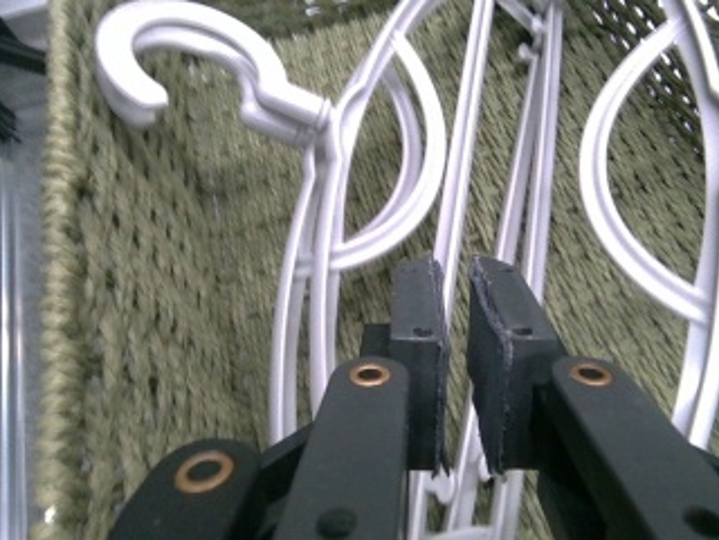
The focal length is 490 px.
**Question:** What's the camera's distance to the surface at (73, 41)? Tell me briefly.
**Answer:** About 16.2 centimeters from the camera.

**Question:** Answer this for the image: the surface at (347, 28) closer to the camera than the surface at (576, 363)? Write 1 for yes and 0 for no.
**Answer:** 0

**Question:** In the actual world, the surface at (158, 277) is how far from the surface at (106, 82)? Tell me briefly.
**Answer:** I'd say 6.9 centimeters.

**Question:** What distance separates the surface at (158, 277) from the camera? Tell me briefly.
**Answer:** The surface at (158, 277) sits about 16.7 centimeters away.

**Question:** How far is the surface at (106, 82) from me, looking through this camera? Tell me briefly.
**Answer:** The depth is 17.2 centimeters.

**Question:** Can you tell how far the surface at (299, 100) is from the camera? Tell me briefly.
**Answer:** Around 19.0 centimeters.

**Question:** What's the depth to the surface at (12, 259)? Tell me briefly.
**Answer:** Roughly 100.8 centimeters from the viewpoint.

